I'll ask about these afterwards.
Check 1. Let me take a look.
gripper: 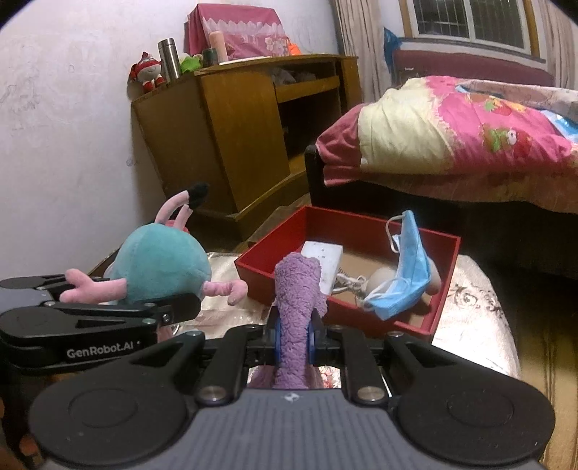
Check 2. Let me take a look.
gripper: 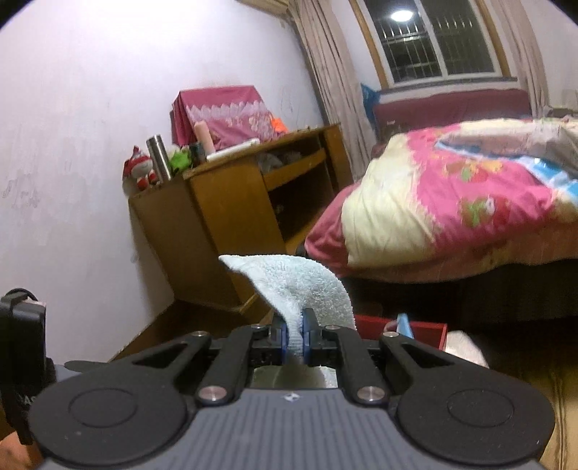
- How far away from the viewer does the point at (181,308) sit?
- 121.0cm
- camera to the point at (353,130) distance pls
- 251.4cm
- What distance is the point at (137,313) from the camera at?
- 102.4cm
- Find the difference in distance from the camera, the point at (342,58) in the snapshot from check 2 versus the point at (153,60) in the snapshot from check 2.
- 118.9cm
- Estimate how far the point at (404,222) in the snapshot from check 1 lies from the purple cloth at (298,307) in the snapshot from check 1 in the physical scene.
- 25.8cm
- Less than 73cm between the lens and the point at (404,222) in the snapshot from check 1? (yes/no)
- yes
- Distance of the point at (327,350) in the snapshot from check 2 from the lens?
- 9.2cm
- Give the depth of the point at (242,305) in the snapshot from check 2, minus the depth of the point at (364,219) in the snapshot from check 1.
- 53.2cm
